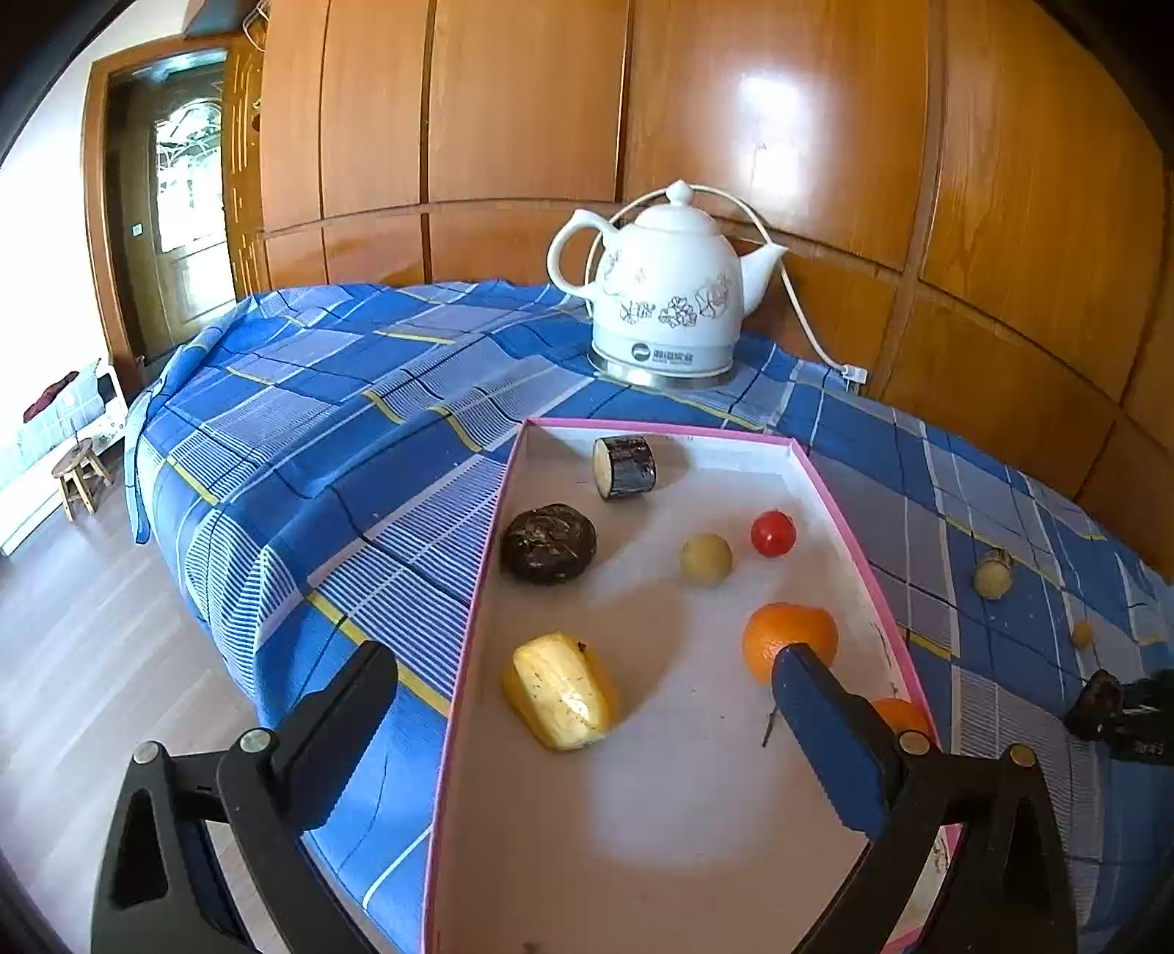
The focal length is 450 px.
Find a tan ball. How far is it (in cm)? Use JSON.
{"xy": [706, 560], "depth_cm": 21.1}
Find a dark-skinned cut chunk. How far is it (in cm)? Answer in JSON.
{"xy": [626, 467], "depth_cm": 24.9}
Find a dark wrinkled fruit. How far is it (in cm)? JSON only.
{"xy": [549, 544], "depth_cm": 20.8}
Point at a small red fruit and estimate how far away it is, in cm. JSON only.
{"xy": [773, 533], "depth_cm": 22.6}
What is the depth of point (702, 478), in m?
0.290
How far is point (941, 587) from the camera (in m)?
0.230
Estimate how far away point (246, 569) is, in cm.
20.9
